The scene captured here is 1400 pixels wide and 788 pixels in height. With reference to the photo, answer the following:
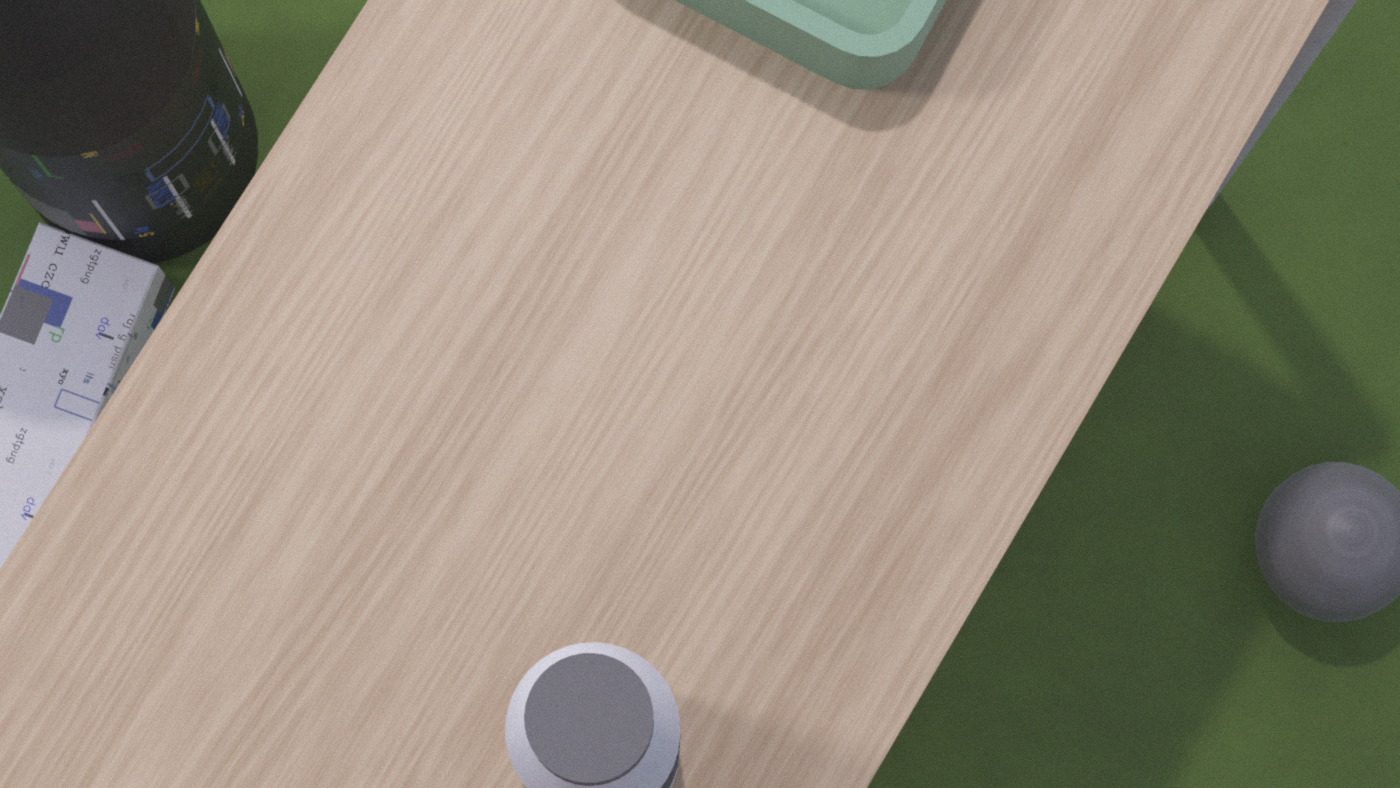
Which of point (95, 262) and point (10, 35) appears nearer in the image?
point (10, 35)

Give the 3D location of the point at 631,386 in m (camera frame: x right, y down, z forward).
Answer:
(-0.019, -0.002, 0.855)

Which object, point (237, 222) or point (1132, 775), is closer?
point (237, 222)

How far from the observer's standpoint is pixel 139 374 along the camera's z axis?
85.5 cm

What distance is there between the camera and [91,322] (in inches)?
43.28

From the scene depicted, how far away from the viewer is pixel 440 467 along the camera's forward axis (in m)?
0.851

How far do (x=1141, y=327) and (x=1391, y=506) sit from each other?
118 mm

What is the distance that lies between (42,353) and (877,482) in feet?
1.232

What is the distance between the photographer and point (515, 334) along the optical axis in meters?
0.858

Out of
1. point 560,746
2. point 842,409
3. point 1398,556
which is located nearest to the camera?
point 560,746

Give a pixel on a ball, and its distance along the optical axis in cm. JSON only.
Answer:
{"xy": [1332, 542], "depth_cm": 107.3}

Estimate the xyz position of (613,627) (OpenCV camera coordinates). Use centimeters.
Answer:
(-2.3, 6.3, 84.3)

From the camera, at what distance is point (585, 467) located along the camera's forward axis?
851 mm

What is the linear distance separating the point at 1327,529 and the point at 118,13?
44.9cm

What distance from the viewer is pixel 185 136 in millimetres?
1034

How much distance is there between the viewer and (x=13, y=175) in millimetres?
1041

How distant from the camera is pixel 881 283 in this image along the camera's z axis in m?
0.861

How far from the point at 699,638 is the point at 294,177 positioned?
0.171m
